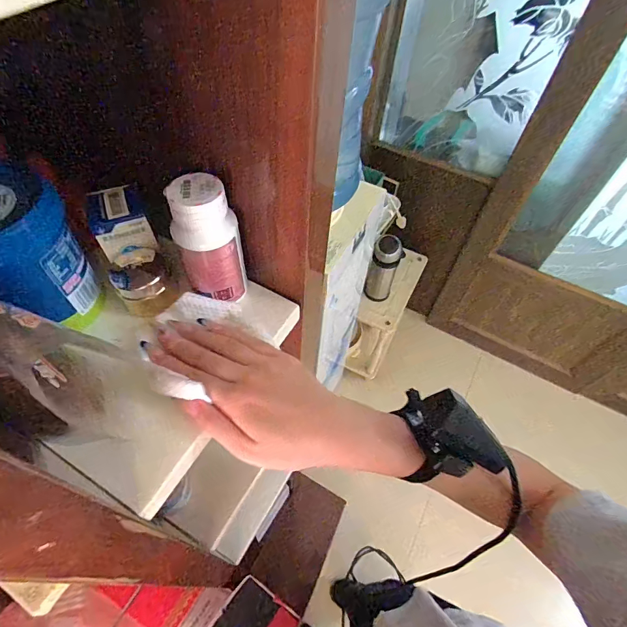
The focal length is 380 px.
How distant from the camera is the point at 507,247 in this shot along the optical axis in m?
1.403

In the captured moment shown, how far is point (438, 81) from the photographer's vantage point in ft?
3.794

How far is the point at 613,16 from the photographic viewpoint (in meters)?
0.877

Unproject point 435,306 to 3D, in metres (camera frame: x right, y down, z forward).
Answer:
(0.548, -0.031, 1.724)

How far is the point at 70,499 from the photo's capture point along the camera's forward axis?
0.216m

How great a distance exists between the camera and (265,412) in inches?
10.54

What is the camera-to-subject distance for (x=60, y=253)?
27.6cm

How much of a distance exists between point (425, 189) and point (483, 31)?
0.490 meters

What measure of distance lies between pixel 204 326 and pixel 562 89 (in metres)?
1.203

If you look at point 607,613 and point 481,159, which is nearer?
point 607,613

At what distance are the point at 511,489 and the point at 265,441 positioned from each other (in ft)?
0.666

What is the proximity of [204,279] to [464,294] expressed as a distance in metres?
1.496

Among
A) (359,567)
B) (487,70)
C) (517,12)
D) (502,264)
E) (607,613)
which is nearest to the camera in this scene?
(607,613)

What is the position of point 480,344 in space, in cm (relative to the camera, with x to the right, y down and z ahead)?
(75.2, 13.9, 173.0)

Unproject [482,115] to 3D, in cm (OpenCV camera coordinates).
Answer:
(50.8, -59.4, 115.5)

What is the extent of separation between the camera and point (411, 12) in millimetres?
1070

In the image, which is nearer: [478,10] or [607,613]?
[607,613]

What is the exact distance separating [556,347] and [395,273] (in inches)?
31.53

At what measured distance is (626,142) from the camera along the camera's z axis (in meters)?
1.091

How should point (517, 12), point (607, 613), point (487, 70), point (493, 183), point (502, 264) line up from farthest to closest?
point (502, 264) > point (493, 183) > point (487, 70) > point (517, 12) > point (607, 613)

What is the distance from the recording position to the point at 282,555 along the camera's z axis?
3.105 feet

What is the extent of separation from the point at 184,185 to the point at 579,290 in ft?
4.891

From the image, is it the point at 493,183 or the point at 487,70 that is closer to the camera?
the point at 487,70
